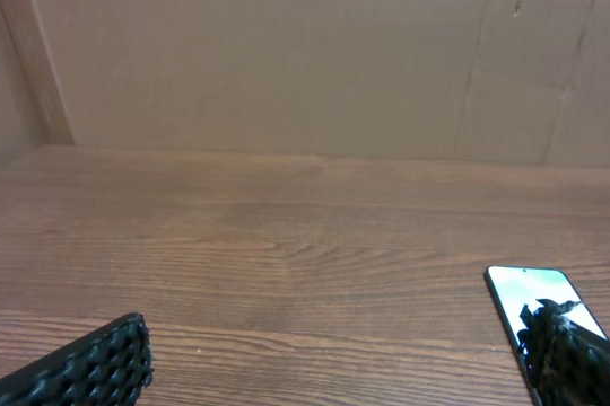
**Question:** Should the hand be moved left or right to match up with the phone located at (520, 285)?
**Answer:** Right

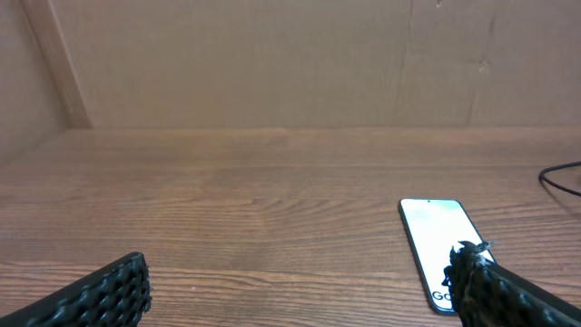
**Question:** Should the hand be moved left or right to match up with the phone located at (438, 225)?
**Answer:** Right

